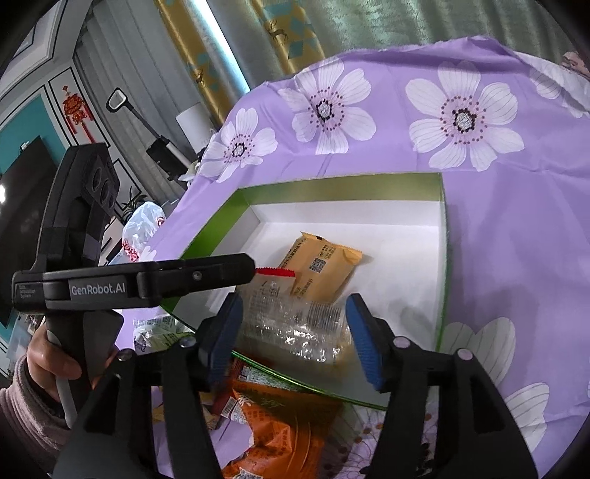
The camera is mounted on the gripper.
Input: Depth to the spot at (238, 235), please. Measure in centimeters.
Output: about 32.3 cm
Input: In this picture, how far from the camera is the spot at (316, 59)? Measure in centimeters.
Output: about 70.5 cm
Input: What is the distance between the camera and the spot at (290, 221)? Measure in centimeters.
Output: about 32.4 cm
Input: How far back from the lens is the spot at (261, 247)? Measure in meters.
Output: about 0.313 m
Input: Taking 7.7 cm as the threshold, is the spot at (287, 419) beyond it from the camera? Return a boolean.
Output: true
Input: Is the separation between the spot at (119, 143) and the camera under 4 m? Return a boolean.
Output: true
